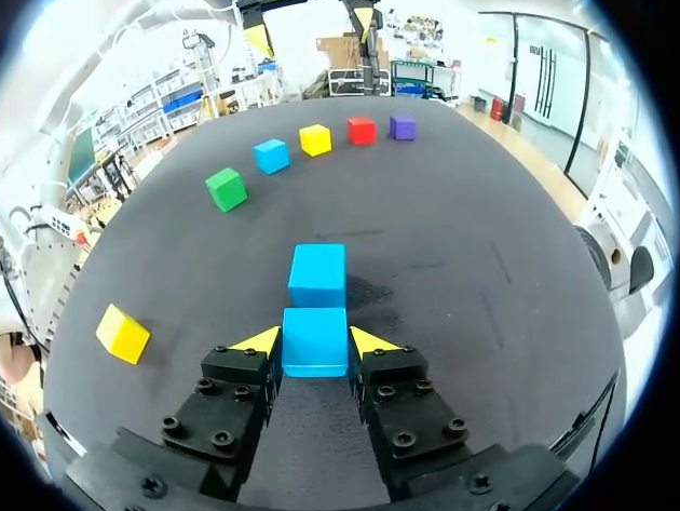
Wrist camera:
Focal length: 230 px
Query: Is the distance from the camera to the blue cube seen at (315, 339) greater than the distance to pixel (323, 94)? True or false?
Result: False
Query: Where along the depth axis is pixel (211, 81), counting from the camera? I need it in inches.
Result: It's about 105.5 inches away.
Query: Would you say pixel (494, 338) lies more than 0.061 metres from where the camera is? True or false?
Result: True
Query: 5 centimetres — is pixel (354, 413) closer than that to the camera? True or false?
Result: False
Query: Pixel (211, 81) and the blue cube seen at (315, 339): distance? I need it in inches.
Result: 182.5 inches
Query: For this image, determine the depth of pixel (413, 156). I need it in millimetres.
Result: Its depth is about 263 millimetres.
